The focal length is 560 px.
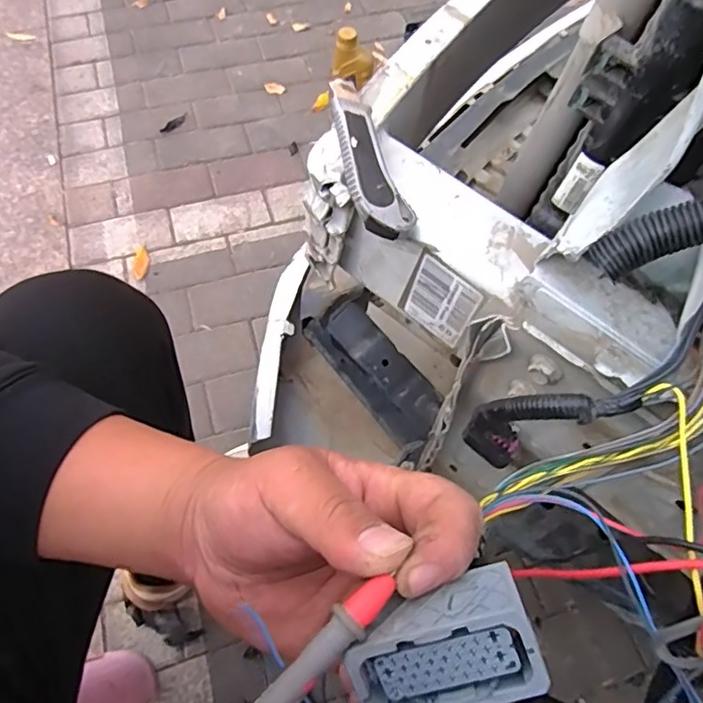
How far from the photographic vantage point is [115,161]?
1162 millimetres

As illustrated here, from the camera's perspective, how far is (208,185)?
1153 millimetres

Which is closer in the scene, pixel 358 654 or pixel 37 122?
pixel 358 654

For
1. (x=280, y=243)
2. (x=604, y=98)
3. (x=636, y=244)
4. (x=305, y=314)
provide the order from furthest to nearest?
(x=280, y=243) → (x=305, y=314) → (x=604, y=98) → (x=636, y=244)

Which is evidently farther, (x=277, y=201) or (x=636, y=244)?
(x=277, y=201)

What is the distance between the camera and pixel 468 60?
554mm

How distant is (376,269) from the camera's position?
43.4 cm

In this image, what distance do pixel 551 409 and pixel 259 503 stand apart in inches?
6.23

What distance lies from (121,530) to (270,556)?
0.09 metres

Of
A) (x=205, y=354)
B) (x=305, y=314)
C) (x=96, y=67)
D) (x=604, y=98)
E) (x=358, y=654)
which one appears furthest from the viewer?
(x=96, y=67)

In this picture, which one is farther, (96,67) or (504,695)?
(96,67)

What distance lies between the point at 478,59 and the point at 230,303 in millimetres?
613

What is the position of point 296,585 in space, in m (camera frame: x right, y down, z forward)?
(-0.025, 0.107, 0.263)

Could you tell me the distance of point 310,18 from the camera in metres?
1.41

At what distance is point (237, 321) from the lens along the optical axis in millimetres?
1016

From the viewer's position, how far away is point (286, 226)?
1.13 meters

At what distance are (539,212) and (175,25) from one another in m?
1.33

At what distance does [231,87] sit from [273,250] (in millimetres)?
482

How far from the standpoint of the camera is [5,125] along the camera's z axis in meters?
1.19

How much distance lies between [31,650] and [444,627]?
0.39 m

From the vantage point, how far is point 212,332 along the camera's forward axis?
39.54 inches

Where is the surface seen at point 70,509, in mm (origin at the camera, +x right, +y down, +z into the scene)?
(-142, 79, 282)

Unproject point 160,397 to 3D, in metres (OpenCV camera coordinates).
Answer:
(-0.155, 0.036, 0.451)
